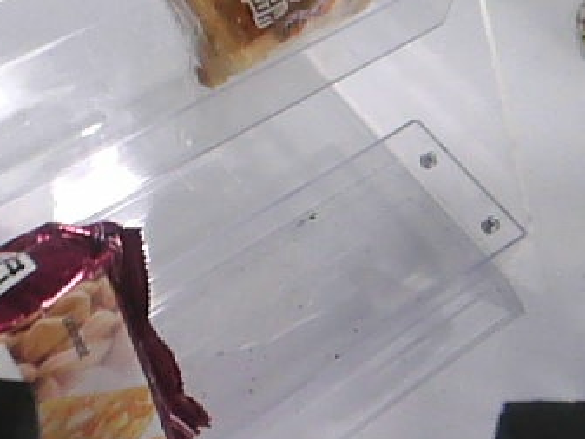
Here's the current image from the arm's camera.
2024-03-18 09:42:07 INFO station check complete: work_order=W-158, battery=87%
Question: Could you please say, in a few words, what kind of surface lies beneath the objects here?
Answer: A plain white surface

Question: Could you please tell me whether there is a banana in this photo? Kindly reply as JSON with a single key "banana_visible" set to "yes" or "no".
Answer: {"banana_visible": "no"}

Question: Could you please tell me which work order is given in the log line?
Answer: The work order given in the log line is W-158.

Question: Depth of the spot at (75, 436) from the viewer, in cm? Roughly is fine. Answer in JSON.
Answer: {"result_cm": 28}

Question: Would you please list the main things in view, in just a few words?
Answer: Two snack packets, clear plastic trays, dark gripper tips

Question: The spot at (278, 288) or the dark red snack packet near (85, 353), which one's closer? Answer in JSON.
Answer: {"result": "dark red snack packet near (85, 353)"}

